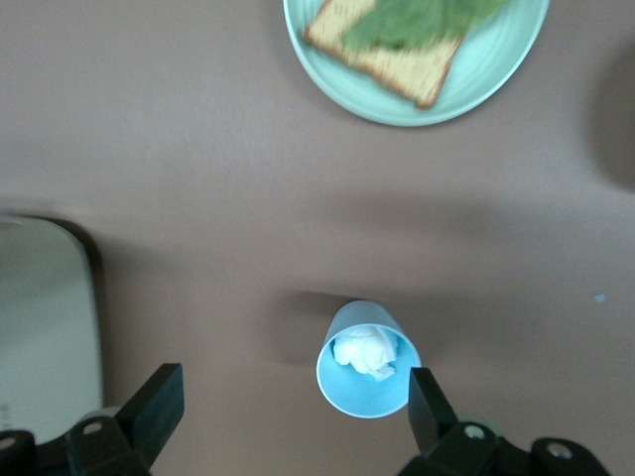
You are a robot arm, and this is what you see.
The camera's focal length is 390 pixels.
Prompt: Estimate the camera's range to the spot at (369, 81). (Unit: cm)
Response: 31.2 cm

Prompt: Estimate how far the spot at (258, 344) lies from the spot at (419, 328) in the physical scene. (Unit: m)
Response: 0.154 m

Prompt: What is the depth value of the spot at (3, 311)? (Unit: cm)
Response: 25.6 cm

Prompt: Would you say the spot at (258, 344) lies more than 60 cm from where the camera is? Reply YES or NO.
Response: NO

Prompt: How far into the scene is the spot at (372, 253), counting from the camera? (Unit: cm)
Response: 35.0 cm

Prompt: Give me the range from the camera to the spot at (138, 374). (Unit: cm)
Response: 38.2 cm

